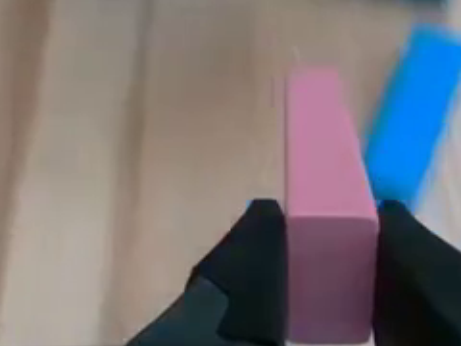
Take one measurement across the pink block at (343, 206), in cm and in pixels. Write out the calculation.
Physical size: about 1.4 cm
Edges: (287, 206), (375, 206)
Size in pixels = 375 - 287 = 88 px
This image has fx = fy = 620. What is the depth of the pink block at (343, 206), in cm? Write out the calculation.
Distance from the camera = focal length * physical size / size in pixels = 620 * 1.4 / 88 = 9.9 cm
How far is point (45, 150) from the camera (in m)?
0.256
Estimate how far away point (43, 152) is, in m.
0.255
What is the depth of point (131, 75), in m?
0.273
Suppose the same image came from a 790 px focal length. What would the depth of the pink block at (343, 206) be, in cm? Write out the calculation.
Distance from the camera = focal length * physical size / size in pixels = 790 * 1.4 / 88 = 12.6 cm
